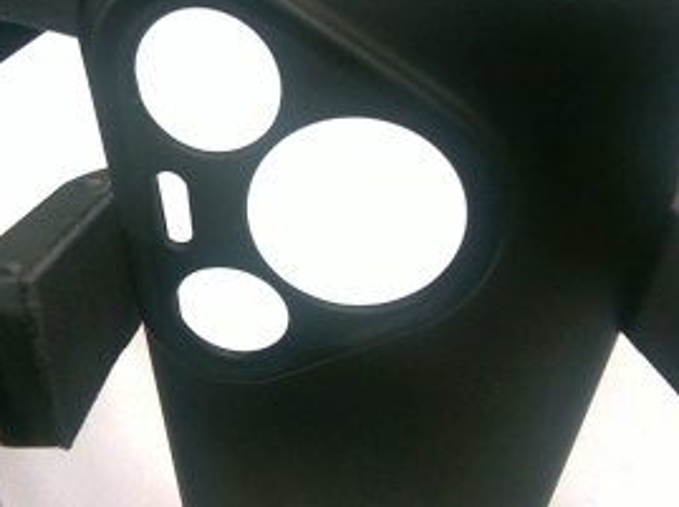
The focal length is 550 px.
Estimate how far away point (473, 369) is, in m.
0.082
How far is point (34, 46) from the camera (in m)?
0.416
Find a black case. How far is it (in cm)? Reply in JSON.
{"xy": [531, 46], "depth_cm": 6.0}
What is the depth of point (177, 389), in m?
0.093
